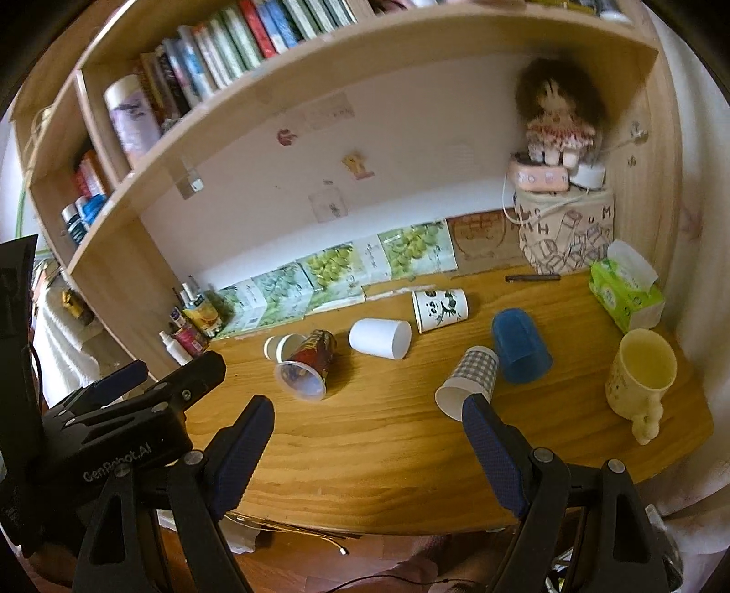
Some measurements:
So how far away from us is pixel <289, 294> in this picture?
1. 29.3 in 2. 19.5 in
1

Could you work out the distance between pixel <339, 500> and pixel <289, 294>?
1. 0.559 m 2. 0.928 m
1

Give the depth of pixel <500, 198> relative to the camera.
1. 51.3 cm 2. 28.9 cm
1

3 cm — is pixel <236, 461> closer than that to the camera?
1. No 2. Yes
1

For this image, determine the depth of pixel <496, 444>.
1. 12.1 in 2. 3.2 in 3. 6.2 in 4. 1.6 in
2

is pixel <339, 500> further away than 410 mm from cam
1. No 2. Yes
1

